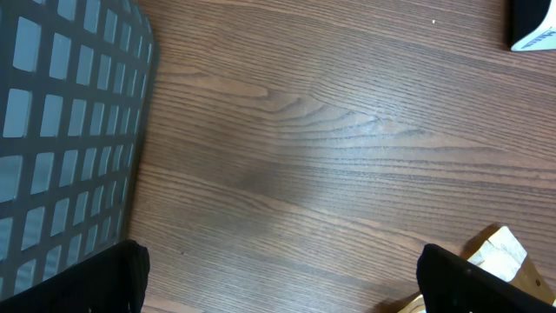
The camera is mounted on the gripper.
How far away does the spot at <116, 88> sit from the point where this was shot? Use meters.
Its depth is about 0.247 meters.
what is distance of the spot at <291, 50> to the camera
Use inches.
12.8 inches from the camera.
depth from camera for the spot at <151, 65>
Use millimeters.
316 millimeters.
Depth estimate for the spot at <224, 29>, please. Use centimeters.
I'd estimate 32.7 centimeters.
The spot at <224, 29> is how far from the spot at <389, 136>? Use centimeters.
Best guess: 22.9 centimeters.
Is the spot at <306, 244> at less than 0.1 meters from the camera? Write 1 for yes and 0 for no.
0
